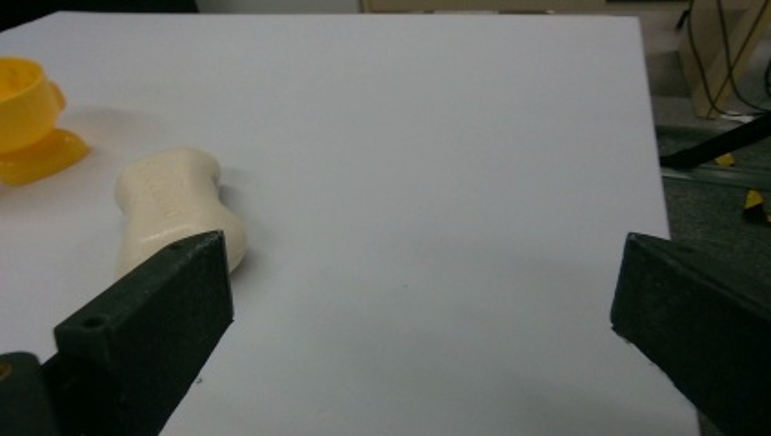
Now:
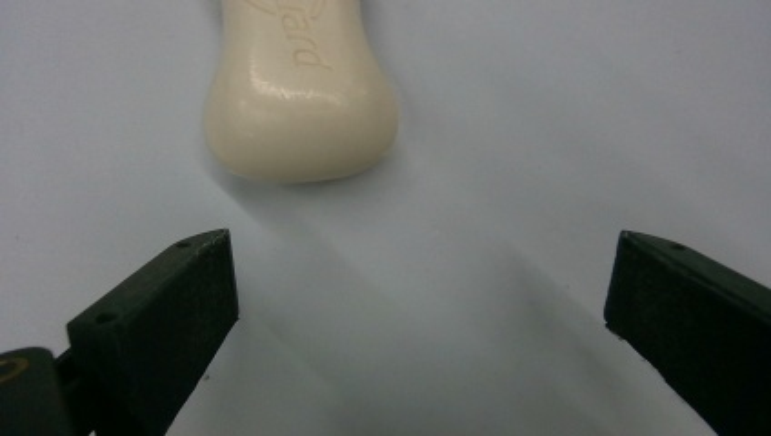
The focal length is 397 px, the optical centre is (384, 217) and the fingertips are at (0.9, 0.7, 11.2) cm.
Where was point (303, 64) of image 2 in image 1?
[169, 217]
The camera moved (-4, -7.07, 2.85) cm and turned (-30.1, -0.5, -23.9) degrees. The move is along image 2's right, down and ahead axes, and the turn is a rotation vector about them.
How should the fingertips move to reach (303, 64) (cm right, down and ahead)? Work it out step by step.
In image 1: (169, 217)
Lens distortion: small
Corrected for the turn = (169, 217) rotated by (30.1, 0.5, 23.9) degrees = (197, -122)
Shift in y = -122 - 64 = -186 px
Pixels from centre = -122 - 217 = -339 px
Depth = (focal length * move down - pixels from centre * move ahead) / shift = (397 * (-7.07) - (-339) * 2.85) / (-186) = (-2806.79 - (-966.15)) / (-186) = -1840.64 / (-186) = 9.9 cm
Right of the camera = (x - centre x) * depth / focal length = (303 - 384) * 9.9 / 397 = -2.0 cm
Down from the camera = (y - centre y) * depth / focal length = (64 - 217) * 9.9 / 397 = -3.8 cm
Offset = (right, down, depth) - fingertips = (-2.0, -3.8, 9.9) - (0.9, 0.7, 11.2) = (-2.9, -4.5, -1.3) cm
Between the fingers? no
